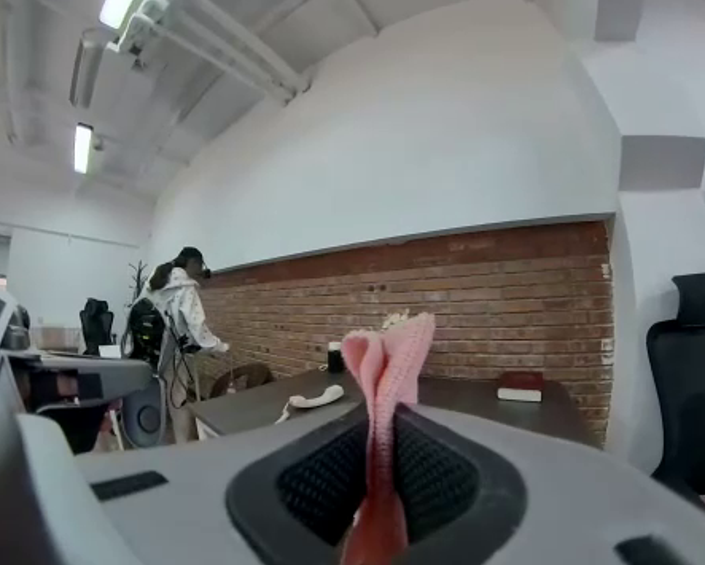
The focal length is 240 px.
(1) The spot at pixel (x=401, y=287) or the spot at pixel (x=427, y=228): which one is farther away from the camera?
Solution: the spot at pixel (x=401, y=287)
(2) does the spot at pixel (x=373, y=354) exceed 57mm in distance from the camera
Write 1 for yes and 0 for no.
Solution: 1
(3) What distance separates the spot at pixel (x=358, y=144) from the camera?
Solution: 1251mm
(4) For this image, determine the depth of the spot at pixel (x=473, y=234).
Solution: 1009mm
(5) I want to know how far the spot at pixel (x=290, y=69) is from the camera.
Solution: 1433mm
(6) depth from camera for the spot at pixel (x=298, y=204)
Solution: 1476mm
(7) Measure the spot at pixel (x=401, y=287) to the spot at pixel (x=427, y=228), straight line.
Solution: 335mm
